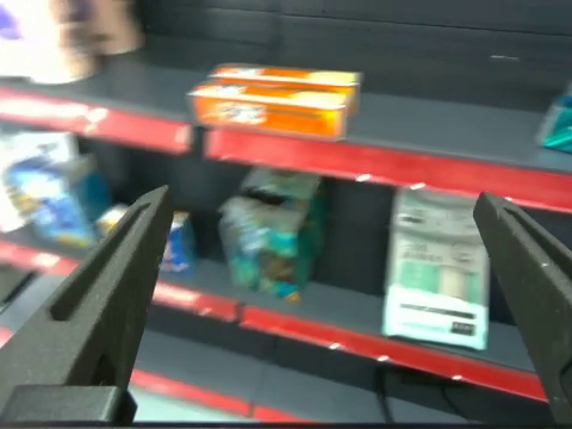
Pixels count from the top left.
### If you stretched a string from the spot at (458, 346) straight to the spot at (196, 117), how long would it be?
57.6 cm

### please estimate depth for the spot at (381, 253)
84.2 cm

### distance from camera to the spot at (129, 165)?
97.5 cm

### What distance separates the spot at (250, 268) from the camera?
73.3 cm

